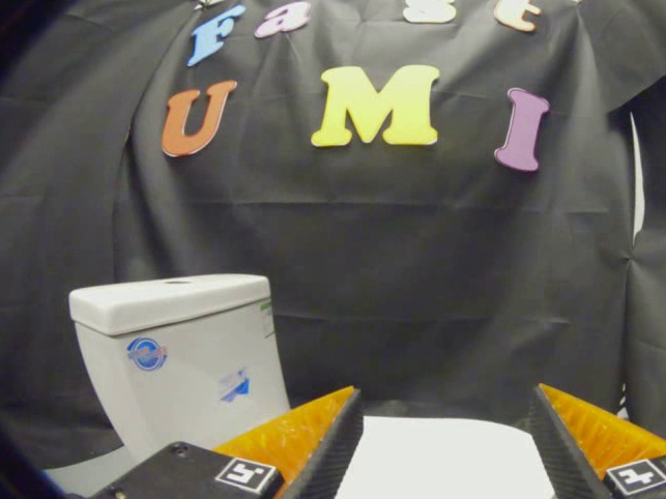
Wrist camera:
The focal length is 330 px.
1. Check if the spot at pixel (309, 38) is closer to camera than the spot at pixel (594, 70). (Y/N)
N.
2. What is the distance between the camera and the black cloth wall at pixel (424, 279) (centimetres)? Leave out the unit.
100.4
